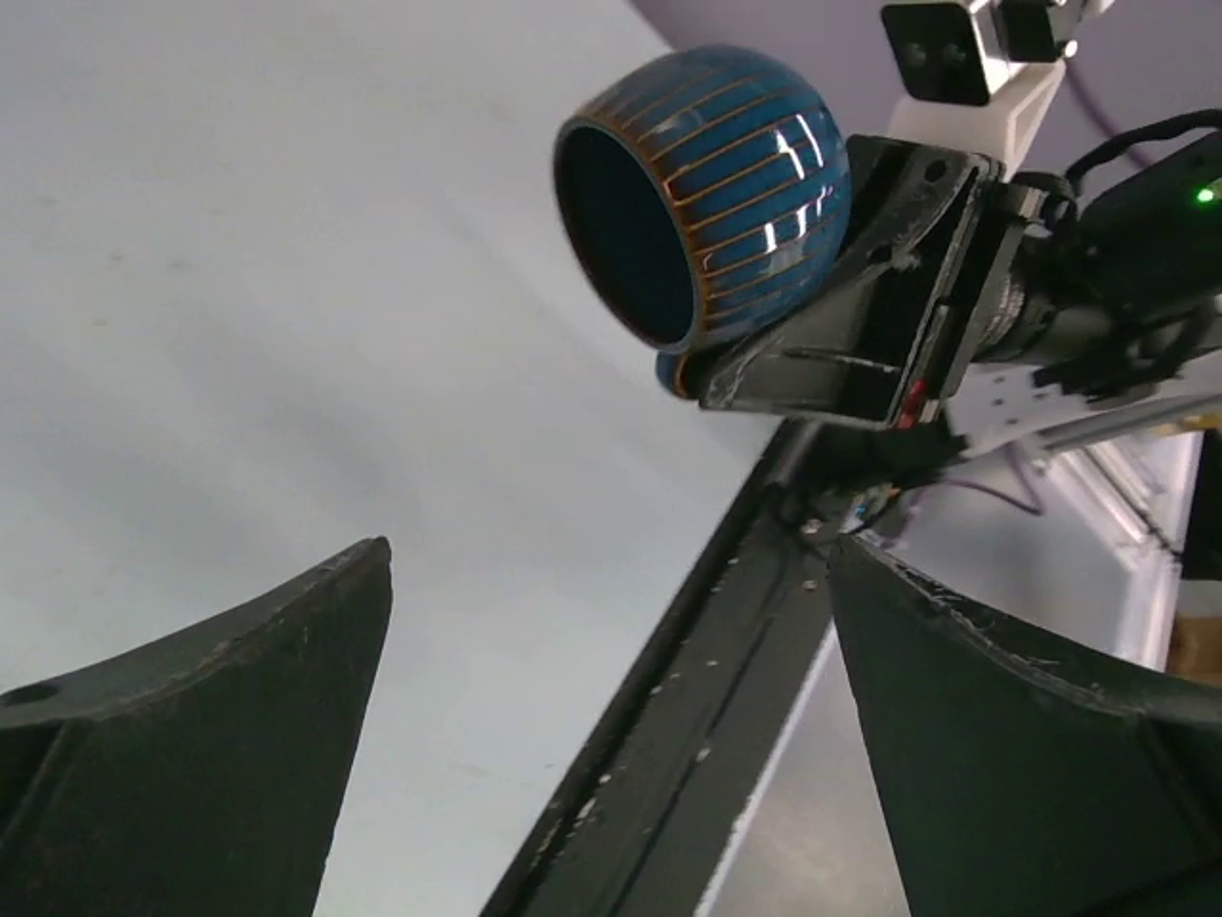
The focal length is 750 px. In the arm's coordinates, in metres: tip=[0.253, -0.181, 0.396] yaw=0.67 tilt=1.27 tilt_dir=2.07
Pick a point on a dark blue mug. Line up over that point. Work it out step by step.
Dark blue mug: at (701, 172)
Going straight down, the gripper lands at: (323, 673)
Error right in the image ≈ 0.024 m
Error up in the image ≈ 0.100 m
Image right, in the arm's axes = (cos(yaw), sin(yaw)) = (cos(0.67), sin(0.67)) = (0.784, 0.621)
Image up, in the arm's axes = (-sin(yaw), cos(yaw)) = (-0.621, 0.784)
Move = error right · image right + error up · image up = 0.024 · (0.784, 0.621) + 0.100 · (-0.621, 0.784) = (-0.043, 0.093) m
Target = tip + move = (0.253, -0.181) + (-0.043, 0.093) = (0.210, -0.088) m
Distance to move = √((-0.043)² + 0.093²) = 0.102 m
Lined up before moving (within 0.02 m)? 0.102 ≥ 0.02, so no
